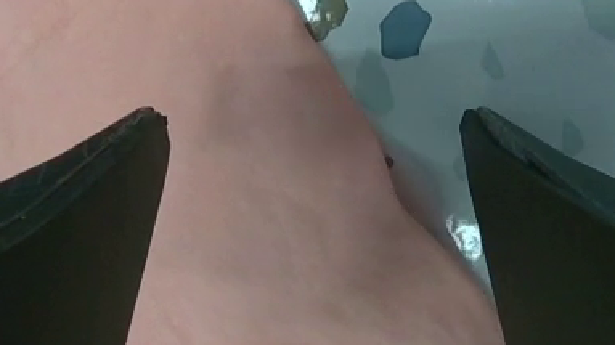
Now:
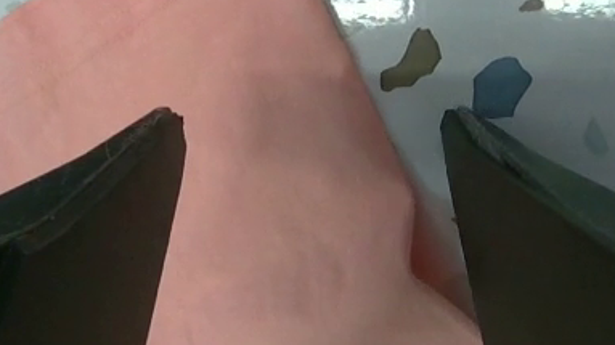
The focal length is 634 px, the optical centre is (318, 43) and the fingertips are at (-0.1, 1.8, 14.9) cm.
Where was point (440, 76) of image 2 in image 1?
[350, 25]
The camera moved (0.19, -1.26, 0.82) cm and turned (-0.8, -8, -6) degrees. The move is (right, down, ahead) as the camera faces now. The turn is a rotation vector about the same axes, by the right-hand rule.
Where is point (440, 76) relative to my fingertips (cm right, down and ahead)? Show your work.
Same point in image 1: (350, 25)
Lens distortion: small
With the camera's turn undone = (350, 25) rotated by (0.8, 8, 6) degrees = (442, 24)
Shift in y = 24 - 76 = -52 px
Pixels from centre = 24 - 43 = -19 px
Depth = (focal length * move down - pixels from centre * move ahead) / shift = (634 * (-1.26) - (-19) * 0.82) / (-52) = (-798.84 - (-15.58)) / (-52) = -783.26 / (-52) = 15.1 cm
Right of the camera = (x - centre x) * depth / focal length = (440 - 318) * 15.1 / 634 = 2.9 cm
Down from the camera = (y - centre y) * depth / focal length = (76 - 43) * 15.1 / 634 = 0.8 cm
From the fingertips = (right, down, depth) - fingertips = (2.9, 0.8, 15.1) - (-0.1, 1.8, 14.9) = (3.0, -1.0, 0.2) cm
Would the fingertips close on that exact spot? maybe
